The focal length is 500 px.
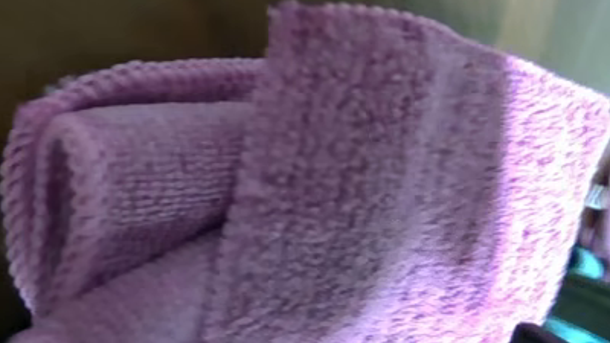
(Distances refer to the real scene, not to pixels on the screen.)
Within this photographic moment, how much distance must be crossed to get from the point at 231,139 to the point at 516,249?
3.25 inches

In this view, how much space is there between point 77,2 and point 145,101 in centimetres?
1.9

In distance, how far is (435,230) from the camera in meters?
0.11

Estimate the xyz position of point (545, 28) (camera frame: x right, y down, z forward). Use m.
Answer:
(0.101, -0.060, 0.215)

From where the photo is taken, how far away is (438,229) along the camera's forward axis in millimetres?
106

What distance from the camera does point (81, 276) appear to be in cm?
6.9

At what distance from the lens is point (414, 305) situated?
0.11 m

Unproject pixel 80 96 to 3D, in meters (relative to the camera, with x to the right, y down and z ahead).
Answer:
(-0.035, -0.012, 0.075)

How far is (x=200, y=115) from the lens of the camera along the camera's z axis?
8.0cm

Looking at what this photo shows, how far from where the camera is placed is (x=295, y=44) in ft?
0.25

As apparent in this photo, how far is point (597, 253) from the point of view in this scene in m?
0.48

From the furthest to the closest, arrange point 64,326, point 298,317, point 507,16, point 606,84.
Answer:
point 606,84 > point 507,16 > point 298,317 > point 64,326

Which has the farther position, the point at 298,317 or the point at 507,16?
the point at 507,16

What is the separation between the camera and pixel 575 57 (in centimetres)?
25.9

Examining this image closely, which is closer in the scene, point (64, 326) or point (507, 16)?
point (64, 326)

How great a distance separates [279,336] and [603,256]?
1.602 ft

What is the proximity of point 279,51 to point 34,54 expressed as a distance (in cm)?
3.7

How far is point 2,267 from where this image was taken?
0.266 feet

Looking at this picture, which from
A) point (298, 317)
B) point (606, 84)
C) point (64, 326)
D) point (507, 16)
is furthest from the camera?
point (606, 84)

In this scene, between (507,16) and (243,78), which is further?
(507,16)

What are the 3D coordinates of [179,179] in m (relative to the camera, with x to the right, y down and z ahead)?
(-0.019, 0.001, 0.073)

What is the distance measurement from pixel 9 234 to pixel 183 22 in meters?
0.05

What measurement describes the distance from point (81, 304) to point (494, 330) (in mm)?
102
